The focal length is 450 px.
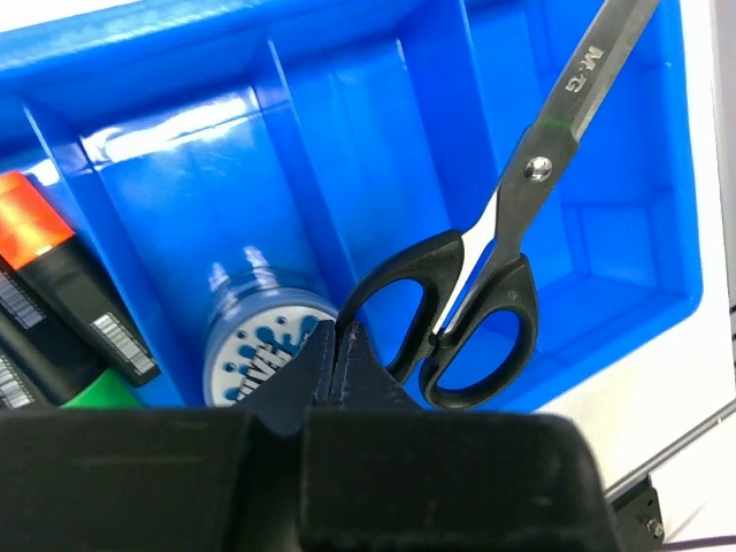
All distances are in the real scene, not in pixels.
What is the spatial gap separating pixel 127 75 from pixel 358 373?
132 mm

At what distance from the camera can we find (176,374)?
18.4 cm

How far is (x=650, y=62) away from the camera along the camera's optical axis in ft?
0.670

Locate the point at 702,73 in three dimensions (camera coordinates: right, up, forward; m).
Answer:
(0.243, 0.147, 0.317)

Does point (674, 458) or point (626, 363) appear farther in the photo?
point (674, 458)

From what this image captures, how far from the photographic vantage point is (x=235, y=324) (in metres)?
0.164

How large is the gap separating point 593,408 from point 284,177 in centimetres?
29.2

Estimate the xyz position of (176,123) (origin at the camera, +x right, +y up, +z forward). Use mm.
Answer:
(-84, 72, 205)

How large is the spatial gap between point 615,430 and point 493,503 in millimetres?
401

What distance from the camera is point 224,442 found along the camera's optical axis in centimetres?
3.7

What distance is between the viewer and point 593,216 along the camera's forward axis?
270 mm

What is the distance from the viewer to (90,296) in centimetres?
19.5

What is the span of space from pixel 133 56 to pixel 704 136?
379 millimetres

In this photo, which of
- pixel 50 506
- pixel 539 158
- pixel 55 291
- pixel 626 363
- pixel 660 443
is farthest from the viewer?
pixel 660 443

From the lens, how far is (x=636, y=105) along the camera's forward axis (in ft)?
0.715

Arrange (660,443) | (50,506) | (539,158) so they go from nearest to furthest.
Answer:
(50,506), (539,158), (660,443)

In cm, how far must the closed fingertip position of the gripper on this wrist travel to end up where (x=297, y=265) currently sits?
9.6

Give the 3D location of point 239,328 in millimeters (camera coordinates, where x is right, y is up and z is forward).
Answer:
(-43, -17, 164)

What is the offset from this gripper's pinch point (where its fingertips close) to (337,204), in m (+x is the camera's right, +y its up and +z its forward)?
(-0.006, 0.057, 0.090)

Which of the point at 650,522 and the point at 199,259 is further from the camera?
the point at 650,522

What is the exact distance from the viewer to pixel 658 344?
0.357 meters

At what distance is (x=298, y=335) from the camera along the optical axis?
0.171m

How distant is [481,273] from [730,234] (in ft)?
1.159

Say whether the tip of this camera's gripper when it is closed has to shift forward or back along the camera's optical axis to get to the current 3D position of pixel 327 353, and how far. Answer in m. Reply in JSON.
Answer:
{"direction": "back", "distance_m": 0.038}

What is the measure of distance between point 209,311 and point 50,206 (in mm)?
82

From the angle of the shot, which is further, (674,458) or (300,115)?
(674,458)

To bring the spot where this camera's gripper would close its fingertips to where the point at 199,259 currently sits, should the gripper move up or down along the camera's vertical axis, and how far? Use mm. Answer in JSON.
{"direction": "up", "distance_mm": 27}
